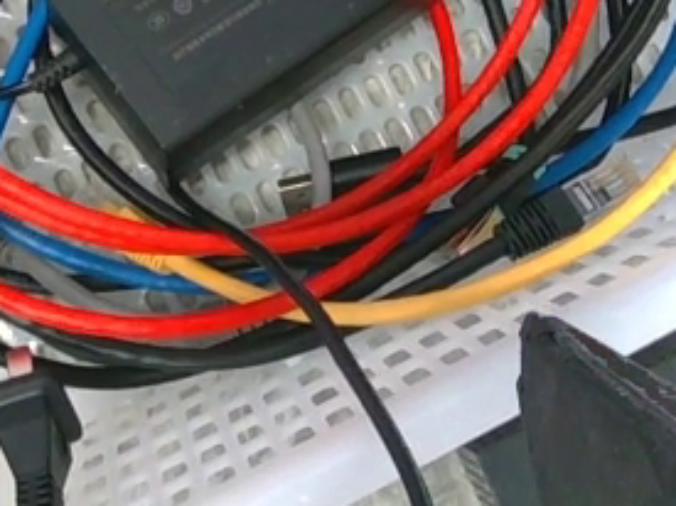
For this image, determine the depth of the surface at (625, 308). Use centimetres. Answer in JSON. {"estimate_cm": 22.9}
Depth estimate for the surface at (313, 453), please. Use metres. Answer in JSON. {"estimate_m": 0.220}
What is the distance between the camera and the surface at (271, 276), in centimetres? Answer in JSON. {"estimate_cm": 25.2}
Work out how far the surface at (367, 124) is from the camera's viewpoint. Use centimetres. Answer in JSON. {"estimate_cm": 31.7}
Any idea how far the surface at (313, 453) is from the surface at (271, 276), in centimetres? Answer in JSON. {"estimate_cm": 5.2}
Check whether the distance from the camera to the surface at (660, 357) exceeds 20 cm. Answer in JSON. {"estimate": true}
